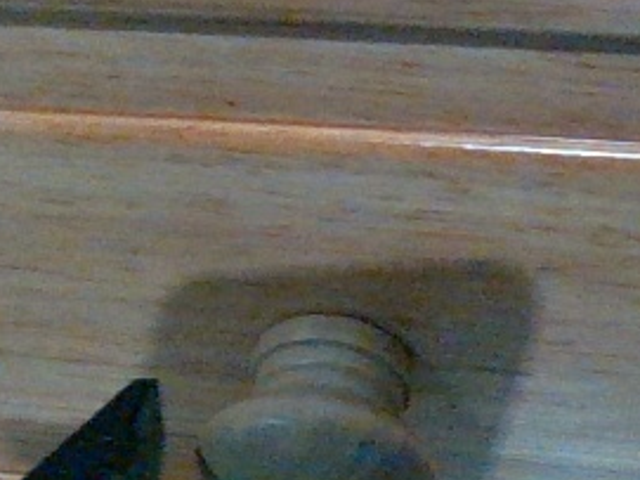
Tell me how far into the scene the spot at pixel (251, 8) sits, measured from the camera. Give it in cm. Roughly 7.6 cm.
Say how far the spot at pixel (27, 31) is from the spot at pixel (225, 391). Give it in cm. Roughly 4.9 cm.
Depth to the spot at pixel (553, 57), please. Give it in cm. Roughly 7.6 cm.
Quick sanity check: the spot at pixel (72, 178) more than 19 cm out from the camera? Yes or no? No.
